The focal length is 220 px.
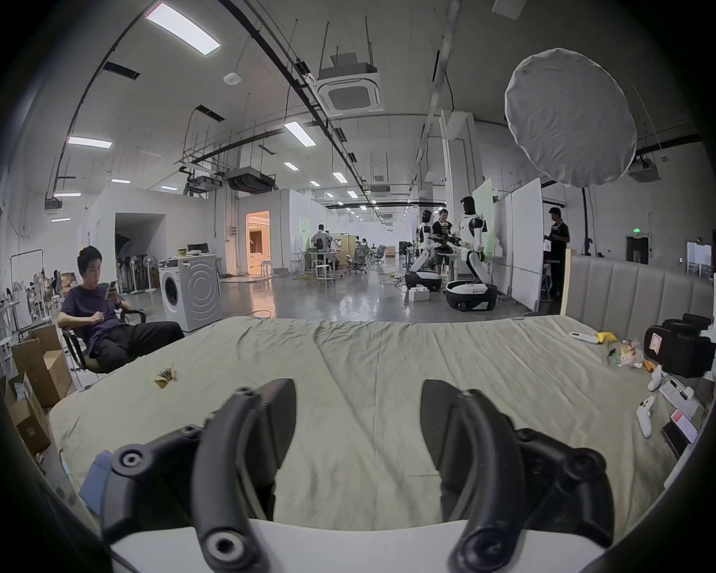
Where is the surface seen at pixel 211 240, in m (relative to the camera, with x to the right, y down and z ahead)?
(-5.165, -1.640, 6.397)

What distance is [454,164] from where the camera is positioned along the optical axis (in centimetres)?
518.9

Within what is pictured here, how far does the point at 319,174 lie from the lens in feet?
24.904

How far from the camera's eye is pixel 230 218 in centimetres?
648.1

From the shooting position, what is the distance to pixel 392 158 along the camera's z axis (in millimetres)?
6895

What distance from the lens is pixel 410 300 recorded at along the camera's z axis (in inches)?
134.39

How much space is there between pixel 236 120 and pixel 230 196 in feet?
9.749

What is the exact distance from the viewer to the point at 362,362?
656 millimetres

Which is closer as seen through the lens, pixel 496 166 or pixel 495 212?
pixel 495 212

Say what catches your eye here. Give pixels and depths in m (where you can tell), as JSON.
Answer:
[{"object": "crumpled wrapper", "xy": [166, 375]}, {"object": "seated person", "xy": [97, 310]}, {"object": "washing machine", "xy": [192, 290], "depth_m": 1.975}]

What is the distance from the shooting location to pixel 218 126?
13.723 ft

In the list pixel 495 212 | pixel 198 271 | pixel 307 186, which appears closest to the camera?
pixel 198 271

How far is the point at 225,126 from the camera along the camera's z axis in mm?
4183

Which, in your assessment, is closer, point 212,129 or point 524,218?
point 524,218

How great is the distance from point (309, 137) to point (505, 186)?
5840mm

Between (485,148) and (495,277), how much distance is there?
177.41 inches

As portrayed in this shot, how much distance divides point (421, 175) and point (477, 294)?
19.318 feet

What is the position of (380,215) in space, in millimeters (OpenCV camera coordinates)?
(768, -2470, 7225)
